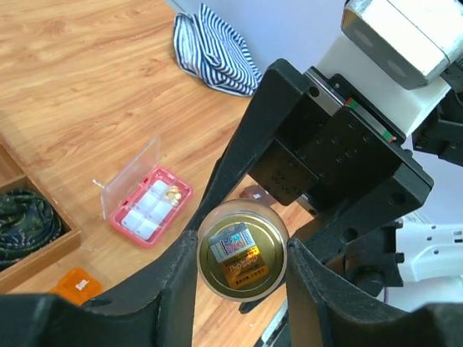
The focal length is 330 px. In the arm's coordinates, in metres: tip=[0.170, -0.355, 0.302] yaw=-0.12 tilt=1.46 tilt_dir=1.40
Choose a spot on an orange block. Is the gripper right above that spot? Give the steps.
Orange block: pixel (78, 287)
Spot straight below the gripper: (245, 243)
Offset right in the image ≈ -0.082 m
Offset up in the image ≈ 0.044 m (as if seen from straight overhead; perspective puts the point's pixel below the landing spot)
Image right, in the arm's axes = (cos(yaw), sin(yaw)) = (cos(-0.12), sin(-0.12)) = (0.993, -0.120)
Image up, in the arm's axes = (-sin(yaw), cos(yaw)) = (0.120, 0.993)
Move = offset right × image right + offset up × image up = -0.082 × (0.993, -0.120) + 0.044 × (0.120, 0.993) = (-0.076, 0.054) m
Goal = tip + move = (0.170, -0.355) + (-0.076, 0.054) = (0.094, -0.301) m
Length of the move = √((-0.076)² + 0.054²) = 0.093 m
Lined up (within 0.02 m)? 0.093 ≥ 0.02, so no
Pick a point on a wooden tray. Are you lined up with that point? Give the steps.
Wooden tray: pixel (0, 173)
Spot straight below the gripper: (245, 243)
Offset right in the image ≈ -0.202 m
Offset up in the image ≈ 0.166 m
Image right, in the arm's axes = (cos(yaw), sin(yaw)) = (cos(-0.12), sin(-0.12)) = (0.993, -0.120)
Image up, in the arm's axes = (-sin(yaw), cos(yaw)) = (0.120, 0.993)
Move = offset right × image right + offset up × image up = -0.202 × (0.993, -0.120) + 0.166 × (0.120, 0.993) = (-0.181, 0.189) m
Goal = tip + move = (0.170, -0.355) + (-0.181, 0.189) = (-0.011, -0.166) m
Length of the move = √((-0.181)² + 0.189²) = 0.262 m
Lined up (within 0.02 m)? 0.262 ≥ 0.02, so no
